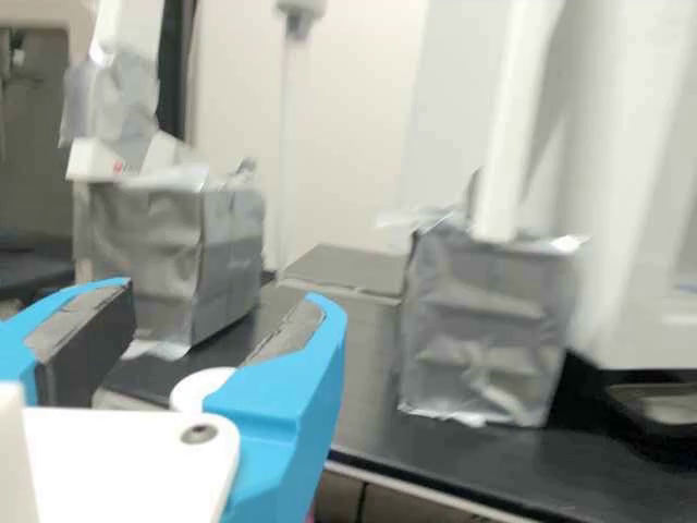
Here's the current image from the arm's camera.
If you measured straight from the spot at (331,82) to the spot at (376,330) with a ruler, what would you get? The distance is about 74 centimeters.
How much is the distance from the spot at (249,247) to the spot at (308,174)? My estimate is 69 centimeters.
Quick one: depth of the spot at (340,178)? About 104 centimeters from the camera.
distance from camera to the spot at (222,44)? It's 109 centimeters away.
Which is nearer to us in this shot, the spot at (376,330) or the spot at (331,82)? The spot at (376,330) is closest.
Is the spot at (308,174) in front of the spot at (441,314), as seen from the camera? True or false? False.
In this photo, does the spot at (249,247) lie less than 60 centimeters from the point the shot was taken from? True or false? True.
